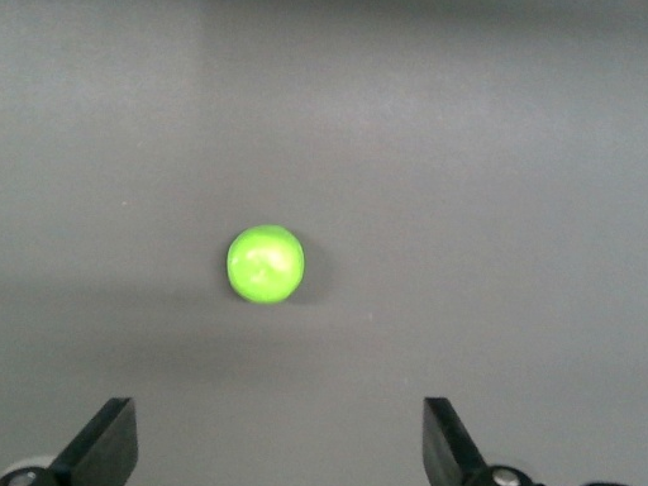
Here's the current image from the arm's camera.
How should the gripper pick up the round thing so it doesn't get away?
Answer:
Close both fingers gently around its sides.
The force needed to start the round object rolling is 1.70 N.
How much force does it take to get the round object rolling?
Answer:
1.70 N
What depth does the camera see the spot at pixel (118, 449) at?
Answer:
137 mm.
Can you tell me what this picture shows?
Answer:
A shiny, bright green round object sits on a plain grey surface, with two dark gripper fingers reaching in from the bottom edge.
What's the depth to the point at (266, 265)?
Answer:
465 mm.
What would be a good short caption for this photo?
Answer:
Green round object awaiting a gripper
